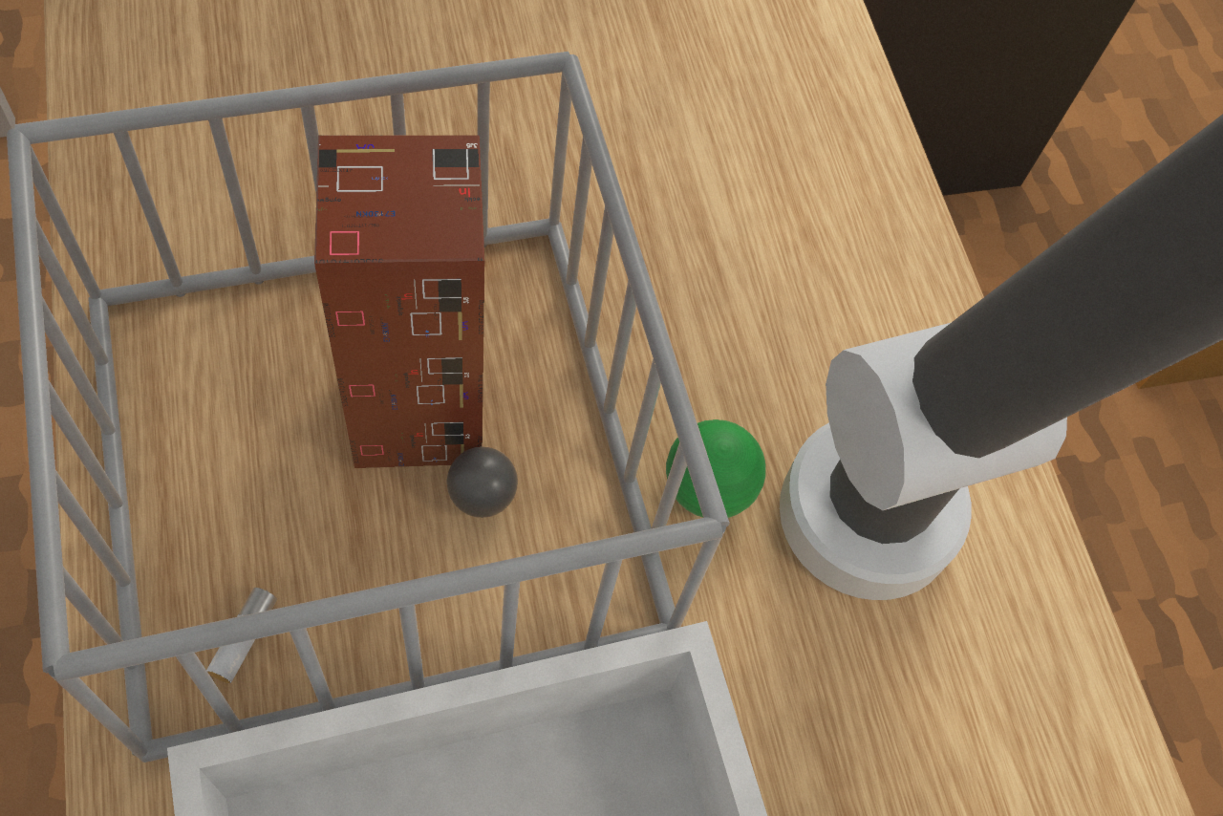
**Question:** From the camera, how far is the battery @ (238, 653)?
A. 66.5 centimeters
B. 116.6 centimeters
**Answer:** A. 66.5 centimeters

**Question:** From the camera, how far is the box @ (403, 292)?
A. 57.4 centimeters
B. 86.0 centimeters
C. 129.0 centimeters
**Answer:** A. 57.4 centimeters

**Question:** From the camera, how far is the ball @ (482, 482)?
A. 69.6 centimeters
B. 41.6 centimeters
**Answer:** A. 69.6 centimeters

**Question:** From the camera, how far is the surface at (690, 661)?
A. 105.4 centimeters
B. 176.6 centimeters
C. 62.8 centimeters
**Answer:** C. 62.8 centimeters

